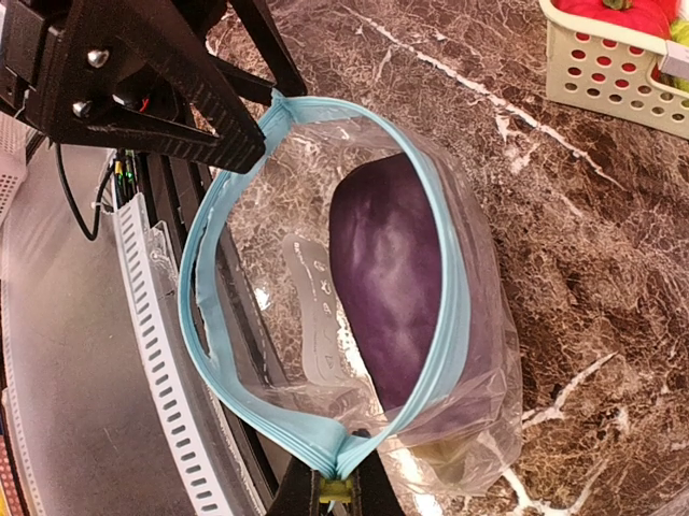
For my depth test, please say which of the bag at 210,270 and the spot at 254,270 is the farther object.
The spot at 254,270
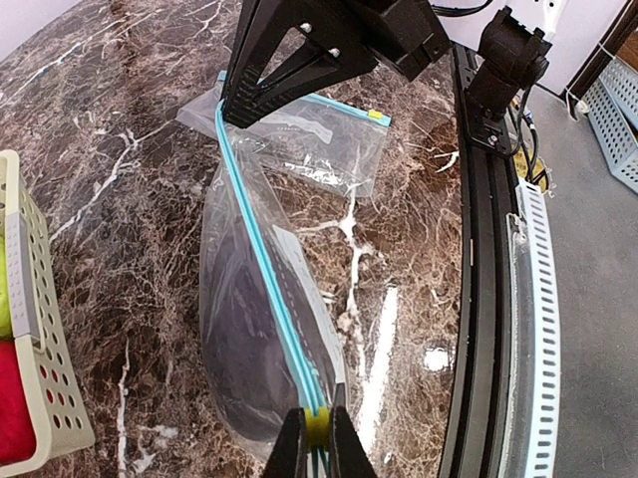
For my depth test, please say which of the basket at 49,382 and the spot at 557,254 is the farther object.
The spot at 557,254
